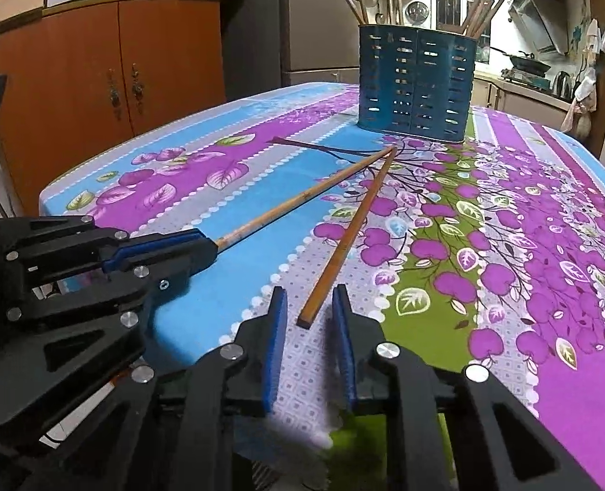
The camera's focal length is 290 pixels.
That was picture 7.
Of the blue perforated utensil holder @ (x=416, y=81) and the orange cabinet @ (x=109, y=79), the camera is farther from the orange cabinet.
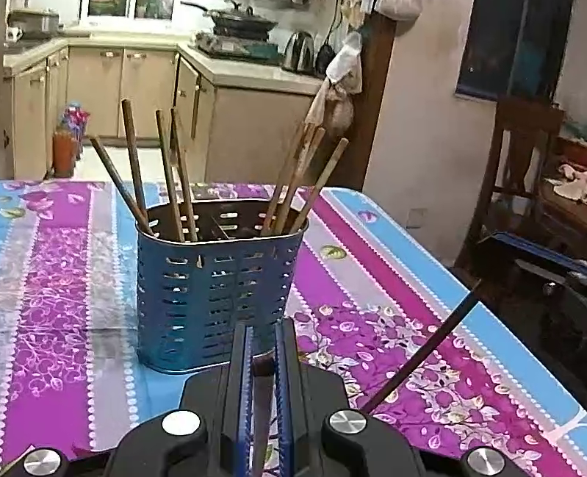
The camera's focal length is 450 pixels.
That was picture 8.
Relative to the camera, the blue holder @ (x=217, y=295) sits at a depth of 15 in.
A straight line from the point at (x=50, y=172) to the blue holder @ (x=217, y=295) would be 99 in long.
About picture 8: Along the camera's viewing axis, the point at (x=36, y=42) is 89 in out.
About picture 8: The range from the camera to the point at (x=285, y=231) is 17 in.
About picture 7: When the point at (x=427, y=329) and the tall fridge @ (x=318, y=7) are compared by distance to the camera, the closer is the point at (x=427, y=329).
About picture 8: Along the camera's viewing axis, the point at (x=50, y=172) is 96 in out.
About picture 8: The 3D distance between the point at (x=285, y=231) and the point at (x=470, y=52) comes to 68 in.
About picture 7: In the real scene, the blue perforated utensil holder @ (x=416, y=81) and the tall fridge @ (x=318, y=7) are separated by 35 in, point to point.
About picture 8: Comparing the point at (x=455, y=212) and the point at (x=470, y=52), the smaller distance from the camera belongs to the point at (x=470, y=52).
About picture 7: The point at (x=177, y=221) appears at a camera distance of 8 in.
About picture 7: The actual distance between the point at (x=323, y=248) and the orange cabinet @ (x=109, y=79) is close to 34 in.
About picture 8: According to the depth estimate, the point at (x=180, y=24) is 130 in from the camera.
